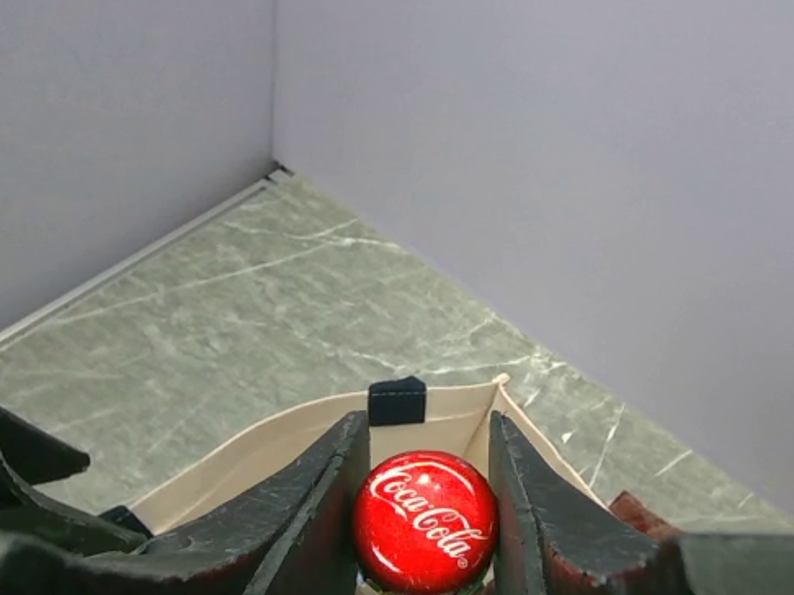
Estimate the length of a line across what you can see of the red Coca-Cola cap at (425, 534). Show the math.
True size: about 2.6 cm
Endpoints: (425, 451), (425, 594)
Size in the image = 594 - 451 = 143 px
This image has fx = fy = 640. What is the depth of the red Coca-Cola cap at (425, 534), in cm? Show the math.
Depth = focal length * true size / size in the image = 640 * 2.6 / 143 = 11.6 cm
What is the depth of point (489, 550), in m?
0.117
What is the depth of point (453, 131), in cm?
70.0
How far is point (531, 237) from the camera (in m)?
0.718
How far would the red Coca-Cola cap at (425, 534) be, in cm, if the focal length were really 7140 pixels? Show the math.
Depth = focal length * true size / size in the image = 7140 * 2.6 / 143 = 129.8 cm
